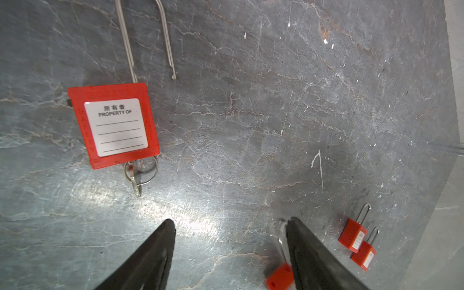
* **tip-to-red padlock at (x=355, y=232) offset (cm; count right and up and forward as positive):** [+22.0, -18.0, +12.2]
